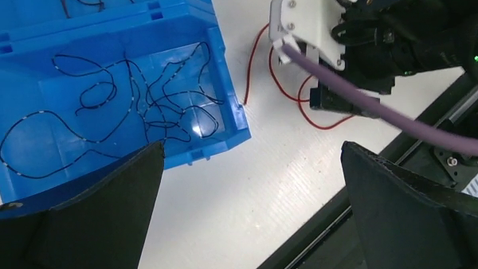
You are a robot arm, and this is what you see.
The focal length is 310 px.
Figure out the distance from the fingertips to the blue bin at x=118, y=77. Give it in cm. Use a full sentence.
Answer: The Euclidean distance from the gripper fingertips to the blue bin is 30.0 cm.
